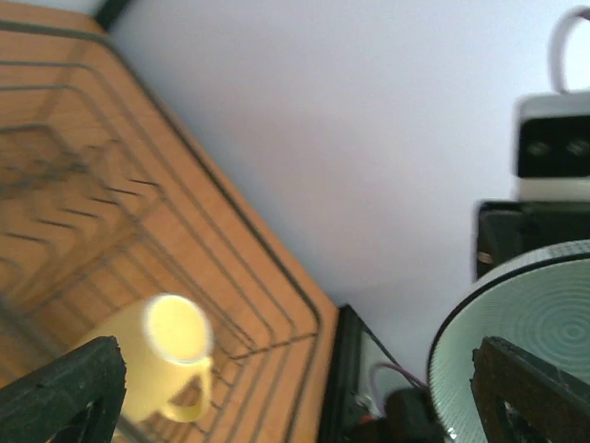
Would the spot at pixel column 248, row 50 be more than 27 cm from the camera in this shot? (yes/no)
Yes.
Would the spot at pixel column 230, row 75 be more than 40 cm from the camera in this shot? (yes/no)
Yes.
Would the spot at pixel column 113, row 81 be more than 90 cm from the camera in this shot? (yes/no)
No.
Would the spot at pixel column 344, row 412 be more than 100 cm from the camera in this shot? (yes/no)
No.
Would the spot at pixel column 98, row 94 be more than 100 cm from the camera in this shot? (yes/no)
No.
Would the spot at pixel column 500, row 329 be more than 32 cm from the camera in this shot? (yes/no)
No.
